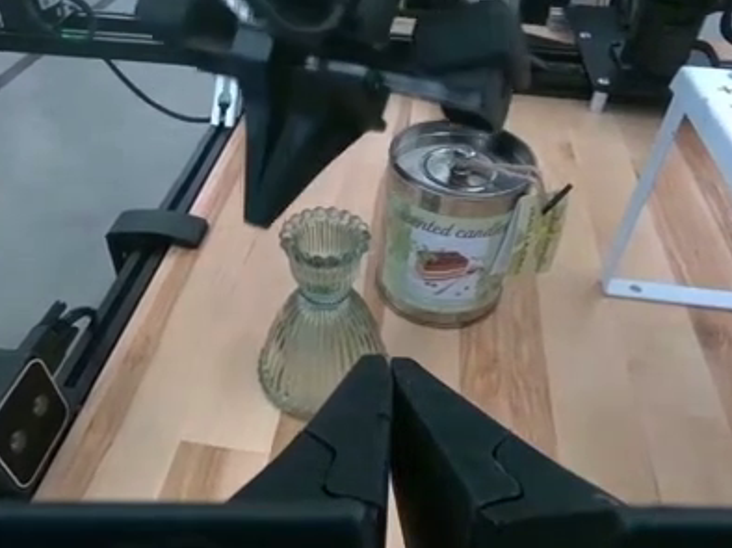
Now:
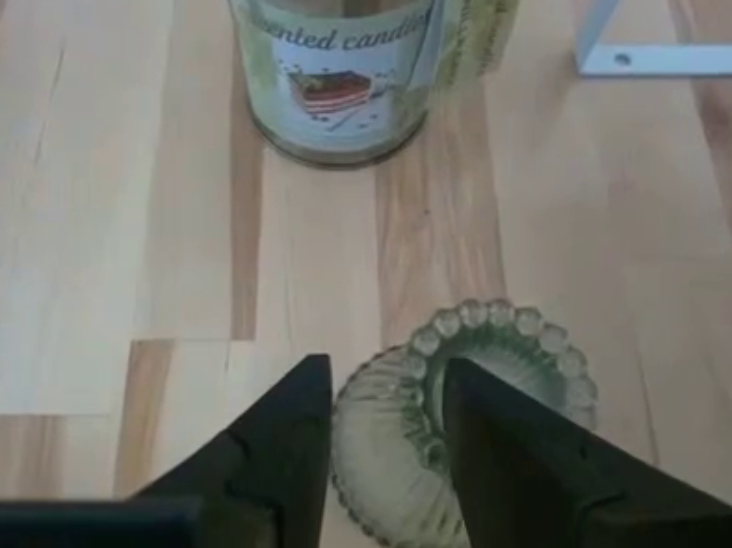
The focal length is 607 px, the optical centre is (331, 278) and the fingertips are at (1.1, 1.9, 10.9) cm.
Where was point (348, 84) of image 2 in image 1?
[454, 261]
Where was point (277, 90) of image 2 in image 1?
[407, 262]
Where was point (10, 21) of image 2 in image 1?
[226, 214]
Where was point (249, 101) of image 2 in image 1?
[379, 277]
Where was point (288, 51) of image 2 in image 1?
[421, 235]
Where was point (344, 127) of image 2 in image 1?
[446, 293]
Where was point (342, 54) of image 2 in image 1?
[454, 240]
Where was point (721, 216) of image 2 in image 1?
[714, 393]
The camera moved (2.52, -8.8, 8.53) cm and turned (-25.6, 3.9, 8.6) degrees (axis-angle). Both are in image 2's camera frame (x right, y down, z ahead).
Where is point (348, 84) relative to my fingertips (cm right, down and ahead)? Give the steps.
Same point in image 1: (454, 261)
Lens distortion: small
With the camera's turn undone = (454, 261) rotated by (25.6, -3.9, -8.6) degrees = (397, -49)
Parallax in y = -49 - 84 = -133 px
Pixels from centre = -49 - 278 = -327 px
Depth = (focal length * move down - pixels from centre * move ahead) / parallax = (607 * (-8.8) - (-327) * 8.53) / (-133) = (-5341.6 - (-2789.31)) / (-133) = -2552.29 / (-133) = 19.2 cm
Right of the camera = (x - centre x) * depth / focal length = (348 - 331) * 19.2 / 607 = 0.5 cm
Down from the camera = (y - centre y) * depth / focal length = (84 - 278) * 19.2 / 607 = -6.1 cm
Offset = (right, down, depth) - fingertips = (0.5, -6.1, 19.2) - (1.1, 1.9, 10.9) = (-0.6, -8.0, 8.3) cm
Between the fingers? no
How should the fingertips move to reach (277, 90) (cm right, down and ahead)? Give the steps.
Same point in image 1: (407, 262)
Lens distortion: small
With the camera's turn undone = (407, 262) rotated by (25.6, -3.9, -8.6) degrees = (346, -41)
Parallax in y = -41 - 90 = -131 px
Pixels from centre = -41 - 278 = -319 px
Depth = (focal length * move down - pixels from centre * move ahead) / parallax = (607 * (-8.8) - (-319) * 8.53) / (-131) = (-5341.6 - (-2721.07)) / (-131) = -2620.53 / (-131) = 20.0 cm
Right of the camera = (x - centre x) * depth / focal length = (277 - 331) * 20.0 / 607 = -1.8 cm
Down from the camera = (y - centre y) * depth / focal length = (90 - 278) * 20.0 / 607 = -6.2 cm
Offset = (right, down, depth) - fingertips = (-1.8, -6.2, 20.0) - (1.1, 1.9, 10.9) = (-2.9, -8.1, 9.1) cm
Between the fingers? no
